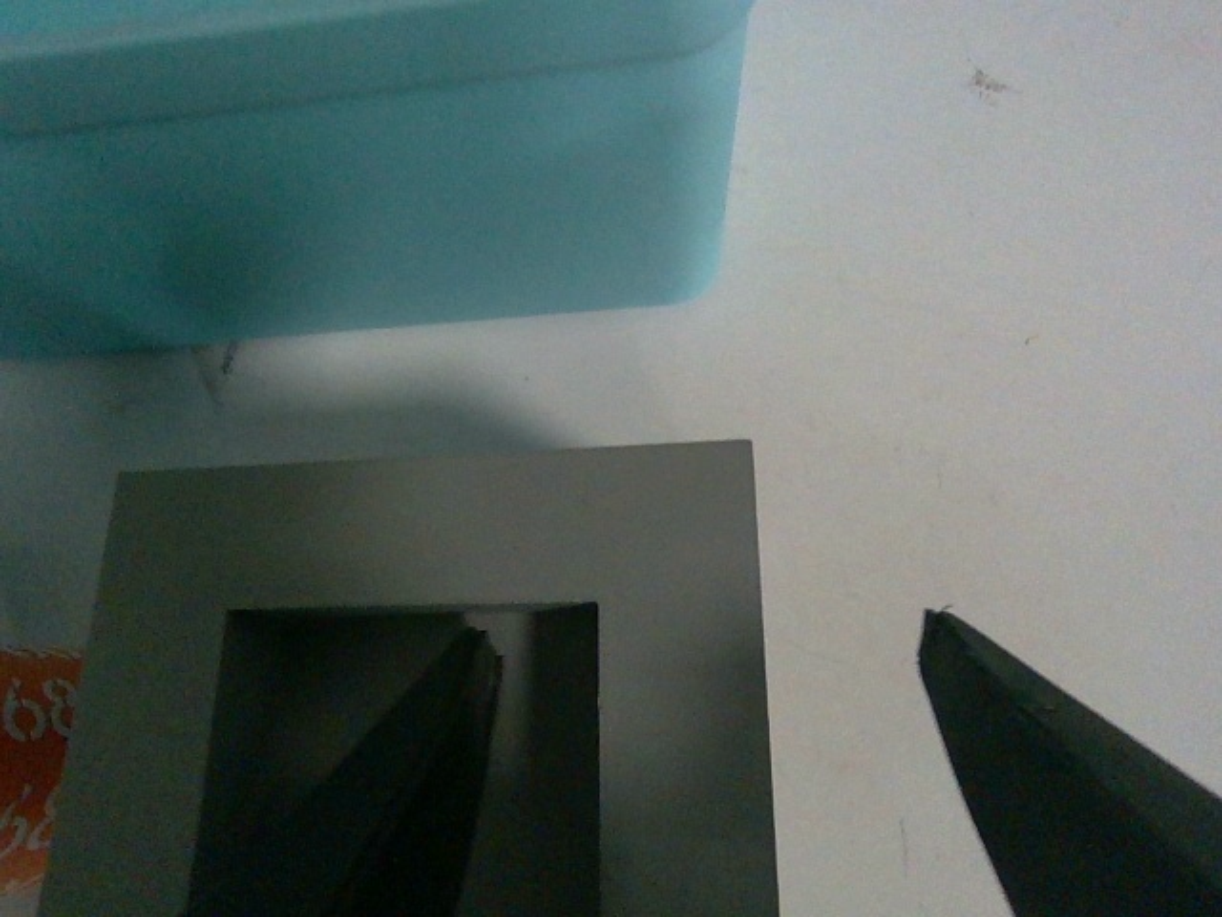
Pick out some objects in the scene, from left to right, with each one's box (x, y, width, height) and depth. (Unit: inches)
light blue plastic container: [0, 0, 750, 355], 5.2 in
orange printed packet: [0, 644, 82, 250], 5.4 in
gray square frame: [40, 441, 739, 476], 3.8 in

